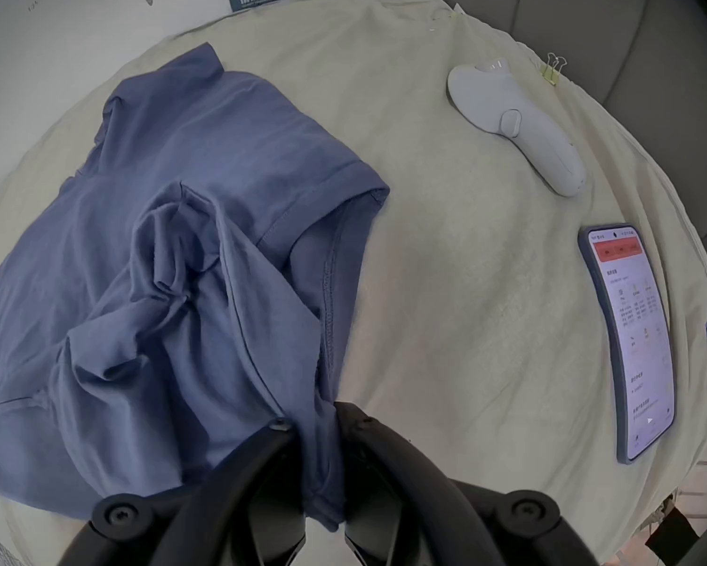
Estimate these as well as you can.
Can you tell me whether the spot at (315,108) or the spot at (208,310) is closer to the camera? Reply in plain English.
Between the spot at (315,108) and the spot at (208,310), the one closer to the camera is the spot at (208,310).

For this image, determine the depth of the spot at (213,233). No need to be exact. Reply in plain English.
The photo places the spot at (213,233) at a depth of 118 millimeters.

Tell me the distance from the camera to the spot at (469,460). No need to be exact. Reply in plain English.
In this image, the depth of the spot at (469,460) is roughly 101 millimeters.

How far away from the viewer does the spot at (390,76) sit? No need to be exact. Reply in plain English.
The spot at (390,76) lies at roughly 185 millimeters from the camera.

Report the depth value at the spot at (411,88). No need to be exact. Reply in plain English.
From the lens, the spot at (411,88) is about 178 millimeters away.

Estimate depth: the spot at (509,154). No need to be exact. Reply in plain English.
The distance from the camera to the spot at (509,154) is 161 millimeters.

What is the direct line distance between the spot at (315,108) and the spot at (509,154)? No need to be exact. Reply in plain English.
The spot at (315,108) and the spot at (509,154) sit about 146 millimeters from each other.

